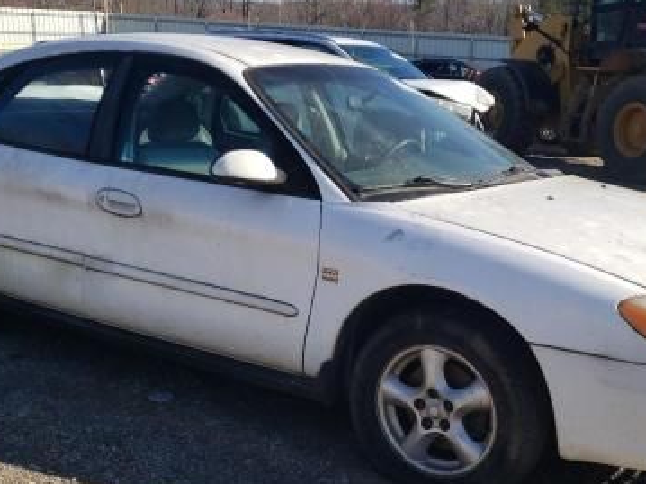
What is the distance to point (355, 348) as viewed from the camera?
3.73m

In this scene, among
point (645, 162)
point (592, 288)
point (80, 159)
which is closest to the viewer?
point (592, 288)

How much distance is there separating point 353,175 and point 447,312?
2.44ft

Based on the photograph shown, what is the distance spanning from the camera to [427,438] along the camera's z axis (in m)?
3.54

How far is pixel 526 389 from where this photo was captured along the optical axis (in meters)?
3.28

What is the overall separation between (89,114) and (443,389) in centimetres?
217

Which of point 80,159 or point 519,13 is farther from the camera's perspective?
point 519,13

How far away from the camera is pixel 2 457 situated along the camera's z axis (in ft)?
12.4

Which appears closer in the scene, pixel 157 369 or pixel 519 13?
pixel 157 369

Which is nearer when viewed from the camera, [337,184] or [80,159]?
[337,184]

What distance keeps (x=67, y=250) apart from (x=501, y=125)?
36.1 ft

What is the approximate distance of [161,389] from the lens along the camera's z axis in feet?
14.9

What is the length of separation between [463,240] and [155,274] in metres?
1.41

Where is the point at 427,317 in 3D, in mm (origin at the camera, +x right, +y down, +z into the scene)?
(377, 273, 3469)

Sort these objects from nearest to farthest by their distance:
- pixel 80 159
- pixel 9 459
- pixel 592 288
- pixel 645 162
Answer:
pixel 592 288 → pixel 9 459 → pixel 80 159 → pixel 645 162

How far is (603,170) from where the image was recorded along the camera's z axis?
552 inches

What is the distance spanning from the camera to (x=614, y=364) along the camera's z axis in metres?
3.11

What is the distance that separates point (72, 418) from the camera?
13.7 ft

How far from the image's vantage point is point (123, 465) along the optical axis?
12.3 ft

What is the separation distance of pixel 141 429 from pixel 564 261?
192 cm

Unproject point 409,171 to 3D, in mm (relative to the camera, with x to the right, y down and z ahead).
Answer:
(363, -293, 4076)

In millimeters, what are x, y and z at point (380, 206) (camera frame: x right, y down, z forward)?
(220, -136, 3698)

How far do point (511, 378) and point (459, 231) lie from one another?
0.57 m
